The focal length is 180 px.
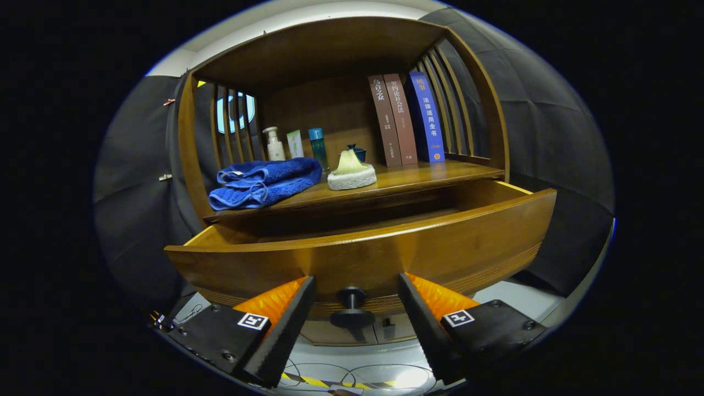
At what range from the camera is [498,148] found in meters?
0.212

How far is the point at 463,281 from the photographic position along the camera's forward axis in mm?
141

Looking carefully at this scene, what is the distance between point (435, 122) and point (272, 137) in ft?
1.380

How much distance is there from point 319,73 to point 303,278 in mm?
612

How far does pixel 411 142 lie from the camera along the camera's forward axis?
1.228ft

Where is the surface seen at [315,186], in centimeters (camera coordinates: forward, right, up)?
(32.3, -7.4, 4.0)

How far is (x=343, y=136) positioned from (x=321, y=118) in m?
0.101

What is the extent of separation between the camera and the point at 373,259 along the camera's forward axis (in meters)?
0.132

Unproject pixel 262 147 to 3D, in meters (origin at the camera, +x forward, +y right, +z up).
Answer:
(0.483, -0.295, 0.207)

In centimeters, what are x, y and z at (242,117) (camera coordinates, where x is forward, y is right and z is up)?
(37.9, -32.4, 28.6)

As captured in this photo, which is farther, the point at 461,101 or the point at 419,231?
the point at 461,101

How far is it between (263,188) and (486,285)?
12.34 inches

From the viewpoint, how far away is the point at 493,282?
0.137 meters

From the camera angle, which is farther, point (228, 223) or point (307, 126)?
point (307, 126)

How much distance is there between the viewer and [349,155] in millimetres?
267

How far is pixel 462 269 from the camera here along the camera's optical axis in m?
0.139

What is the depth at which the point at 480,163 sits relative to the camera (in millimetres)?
277

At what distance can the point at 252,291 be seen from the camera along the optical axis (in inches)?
5.70

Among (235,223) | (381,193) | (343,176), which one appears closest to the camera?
(381,193)

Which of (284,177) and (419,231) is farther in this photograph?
(284,177)

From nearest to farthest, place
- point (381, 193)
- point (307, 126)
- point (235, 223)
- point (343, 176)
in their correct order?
point (381, 193), point (343, 176), point (235, 223), point (307, 126)

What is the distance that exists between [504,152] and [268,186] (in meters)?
0.377

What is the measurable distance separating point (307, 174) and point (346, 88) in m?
0.392
